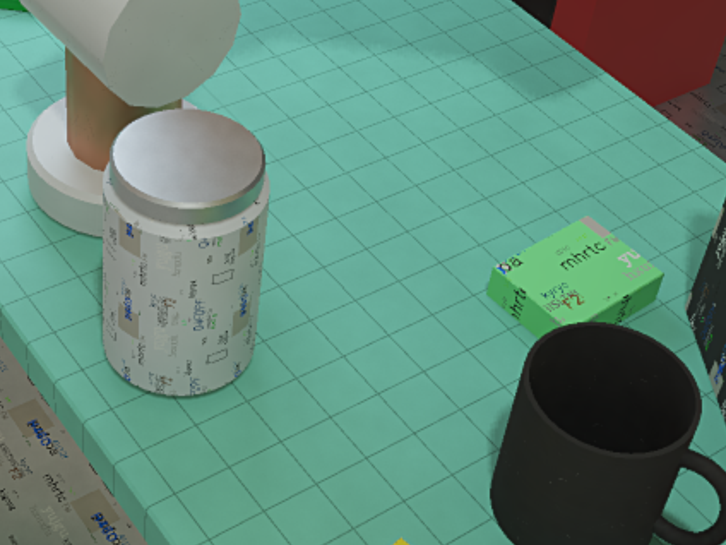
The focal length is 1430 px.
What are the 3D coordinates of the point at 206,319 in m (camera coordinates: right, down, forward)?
(-0.085, 0.025, 0.774)

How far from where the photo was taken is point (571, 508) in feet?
2.39

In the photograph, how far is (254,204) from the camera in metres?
0.75

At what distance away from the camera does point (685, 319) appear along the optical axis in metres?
0.92

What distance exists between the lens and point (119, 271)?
76.4cm

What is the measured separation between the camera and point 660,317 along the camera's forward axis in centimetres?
91.4

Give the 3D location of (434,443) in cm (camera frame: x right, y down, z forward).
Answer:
(4.0, 9.7, 81.7)

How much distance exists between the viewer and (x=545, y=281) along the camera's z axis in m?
0.89

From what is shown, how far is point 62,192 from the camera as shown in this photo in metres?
0.89

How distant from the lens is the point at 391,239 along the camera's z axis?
93.8 cm

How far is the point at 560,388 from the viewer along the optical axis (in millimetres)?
793
